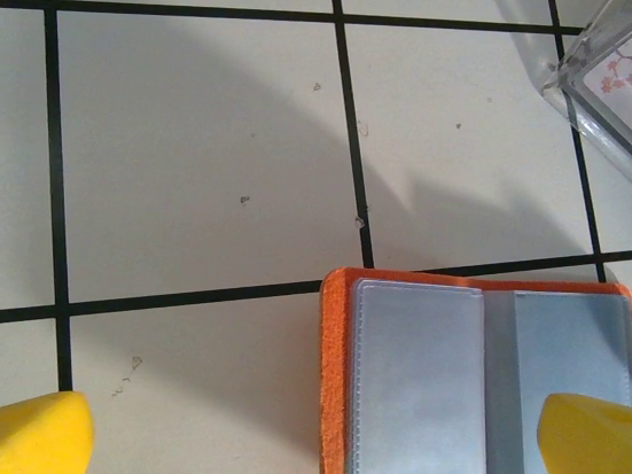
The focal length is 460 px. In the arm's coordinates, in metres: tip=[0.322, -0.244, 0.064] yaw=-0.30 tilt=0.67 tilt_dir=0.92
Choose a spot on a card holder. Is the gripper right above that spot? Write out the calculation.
Card holder: pixel (419, 409)
Going straight down, the gripper lands at: (267, 383)
Offset right in the image: about 0.044 m
Offset up in the image: about -0.007 m
Image right, in the arm's axes = (cos(yaw), sin(yaw)) = (cos(-0.30), sin(-0.30)) = (0.955, -0.296)
Image up, in the arm's axes = (-sin(yaw), cos(yaw)) = (0.296, 0.955)
Move = offset right * image right + offset up * image up = 0.044 * (0.955, -0.296) + (-0.007) * (0.296, 0.955) = (0.040, -0.020) m
New position = tip + move = (0.322, -0.244) + (0.040, -0.020) = (0.362, -0.264) m
Length of the move = sqrt(0.040^2 + (-0.020)^2) = 0.045 m
Lined up (within 0.02 m)? 0.045 >= 0.02, so no
